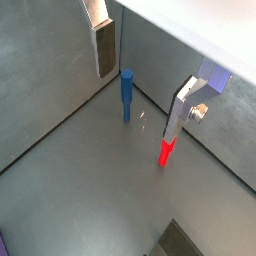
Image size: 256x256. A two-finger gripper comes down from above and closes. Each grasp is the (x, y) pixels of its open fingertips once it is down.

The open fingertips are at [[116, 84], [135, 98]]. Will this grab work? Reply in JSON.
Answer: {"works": true}

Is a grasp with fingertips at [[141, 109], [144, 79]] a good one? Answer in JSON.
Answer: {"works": false, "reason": "misses"}

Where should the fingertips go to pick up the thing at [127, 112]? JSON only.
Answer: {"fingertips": [[115, 89], [137, 90]]}

